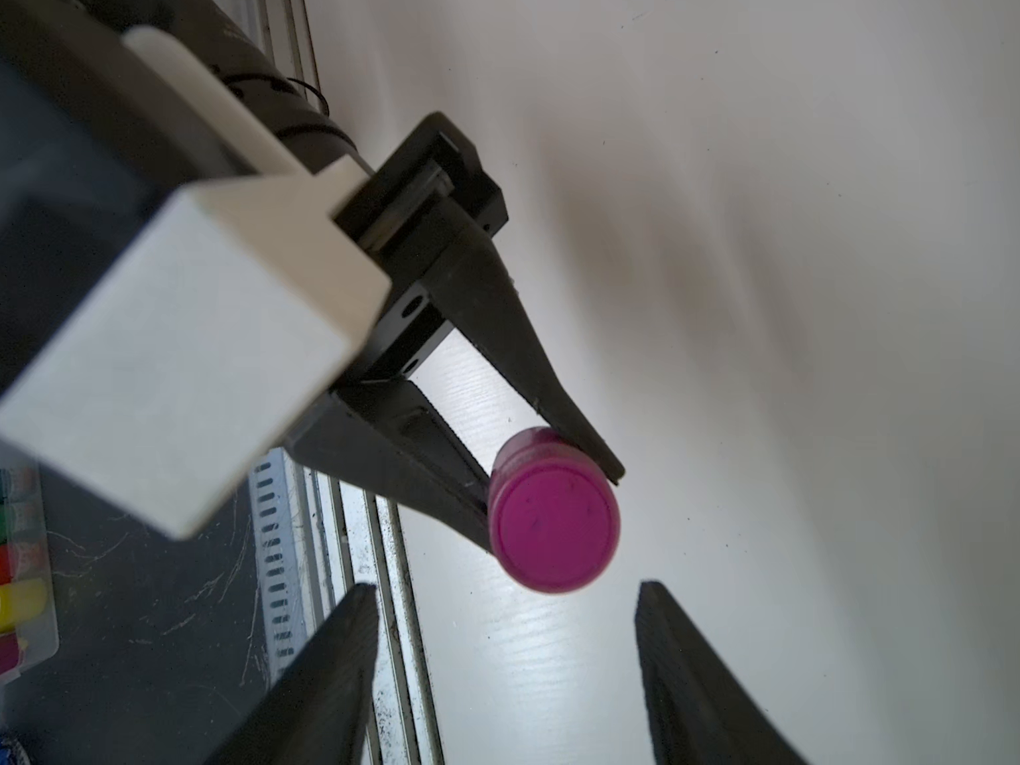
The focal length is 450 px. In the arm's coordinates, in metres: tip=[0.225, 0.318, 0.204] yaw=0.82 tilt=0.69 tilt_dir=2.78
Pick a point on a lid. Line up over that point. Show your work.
Lid: at (555, 531)
Going straight down, the gripper lands at: (525, 586)
Error right in the picture ≈ 0.008 m
Error up in the picture ≈ 0.012 m
Picture right, in the arm's axes = (cos(yaw), sin(yaw)) = (cos(0.82), sin(0.82)) = (0.682, 0.731)
Picture up, in the arm's axes = (-sin(yaw), cos(yaw)) = (-0.731, 0.682)
Move = error right * picture right + error up * picture up = 0.008 * (0.682, 0.731) + 0.012 * (-0.731, 0.682) = (-0.003, 0.014) m
Goal = tip + move = (0.225, 0.318) + (-0.003, 0.014) = (0.222, 0.332) m
Distance to move = sqrt((-0.003)^2 + 0.014^2) = 0.014 m
Already lined up (within 0.02 m)? 0.014 < 0.02, so yes
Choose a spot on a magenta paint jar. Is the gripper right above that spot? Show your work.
Magenta paint jar: at (519, 449)
Going straight down, the gripper lands at: (525, 586)
Error right in the picture ≈ -0.004 m
Error up in the picture ≈ 0.032 m
Picture right, in the arm's axes = (cos(yaw), sin(yaw)) = (cos(0.82), sin(0.82)) = (0.682, 0.731)
Picture up, in the arm's axes = (-sin(yaw), cos(yaw)) = (-0.731, 0.682)
Move = error right * picture right + error up * picture up = -0.004 * (0.682, 0.731) + 0.032 * (-0.731, 0.682) = (-0.026, 0.019) m
Goal = tip + move = (0.225, 0.318) + (-0.026, 0.019) = (0.199, 0.337) m
Distance to move = sqrt((-0.026)^2 + 0.019^2) = 0.032 m
Lined up (within 0.02 m)? 0.032 >= 0.02, so no
